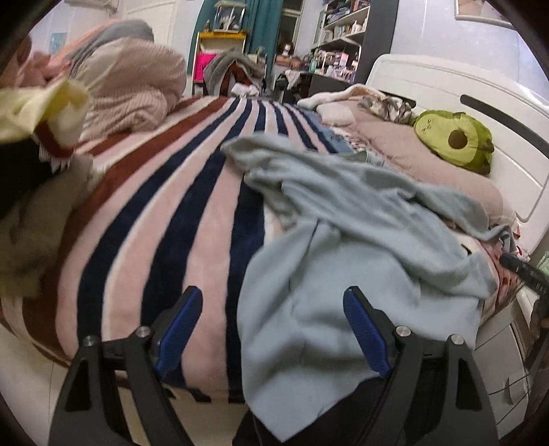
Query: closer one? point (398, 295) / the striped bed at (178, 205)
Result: Point (398, 295), I think.
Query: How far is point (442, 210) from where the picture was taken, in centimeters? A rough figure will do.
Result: About 31 centimeters.
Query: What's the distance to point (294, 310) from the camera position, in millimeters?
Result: 143 millimeters.
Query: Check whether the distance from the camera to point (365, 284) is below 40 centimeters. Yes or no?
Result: yes
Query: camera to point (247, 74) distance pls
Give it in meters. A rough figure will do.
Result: 1.60 meters.
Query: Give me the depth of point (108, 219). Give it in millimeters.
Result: Its depth is about 183 millimeters.
